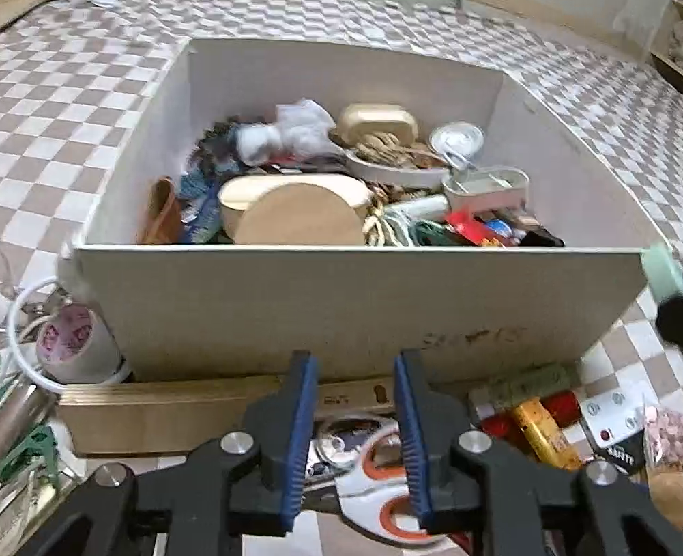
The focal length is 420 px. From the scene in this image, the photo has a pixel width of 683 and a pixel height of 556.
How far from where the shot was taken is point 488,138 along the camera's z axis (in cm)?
39.9

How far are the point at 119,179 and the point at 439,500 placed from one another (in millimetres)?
183

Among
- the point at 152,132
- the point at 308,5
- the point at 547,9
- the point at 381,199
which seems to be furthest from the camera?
the point at 547,9

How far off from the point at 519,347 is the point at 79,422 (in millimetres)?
242

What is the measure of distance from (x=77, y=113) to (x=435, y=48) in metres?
0.64

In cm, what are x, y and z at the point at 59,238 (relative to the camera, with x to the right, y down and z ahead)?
(-21.2, -2.7, 26.3)

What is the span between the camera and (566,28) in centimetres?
110.1

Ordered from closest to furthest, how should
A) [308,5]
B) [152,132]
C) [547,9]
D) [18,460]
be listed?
1. [18,460]
2. [152,132]
3. [308,5]
4. [547,9]

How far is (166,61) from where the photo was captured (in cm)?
48.8

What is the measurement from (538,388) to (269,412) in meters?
0.21

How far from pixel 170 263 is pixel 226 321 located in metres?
0.04

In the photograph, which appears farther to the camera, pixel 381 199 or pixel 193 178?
pixel 193 178

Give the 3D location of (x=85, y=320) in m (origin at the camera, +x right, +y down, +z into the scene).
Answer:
(-0.142, 0.025, 0.201)

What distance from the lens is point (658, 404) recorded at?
241mm

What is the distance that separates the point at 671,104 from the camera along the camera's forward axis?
87.8cm

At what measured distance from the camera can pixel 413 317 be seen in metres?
0.19

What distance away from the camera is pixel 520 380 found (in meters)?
0.25

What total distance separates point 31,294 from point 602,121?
848mm

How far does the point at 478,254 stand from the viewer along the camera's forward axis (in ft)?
0.53

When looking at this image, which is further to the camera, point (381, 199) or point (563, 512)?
point (381, 199)

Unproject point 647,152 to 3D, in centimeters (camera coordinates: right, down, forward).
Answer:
(56.1, -22.3, 59.4)

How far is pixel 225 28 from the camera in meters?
0.61

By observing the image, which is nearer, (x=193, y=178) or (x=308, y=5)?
(x=193, y=178)
